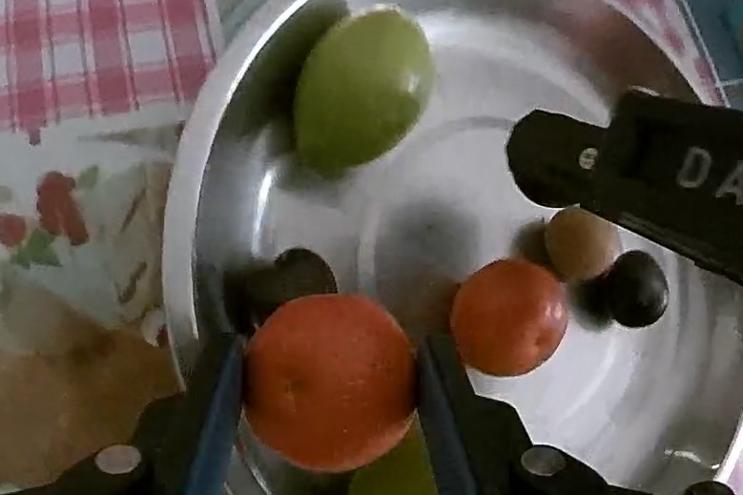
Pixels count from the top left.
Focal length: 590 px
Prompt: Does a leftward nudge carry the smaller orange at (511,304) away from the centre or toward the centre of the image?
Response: toward the centre

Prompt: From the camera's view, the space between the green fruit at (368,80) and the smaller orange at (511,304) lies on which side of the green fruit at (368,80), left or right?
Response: right

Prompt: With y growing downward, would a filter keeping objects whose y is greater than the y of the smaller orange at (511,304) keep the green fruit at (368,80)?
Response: no

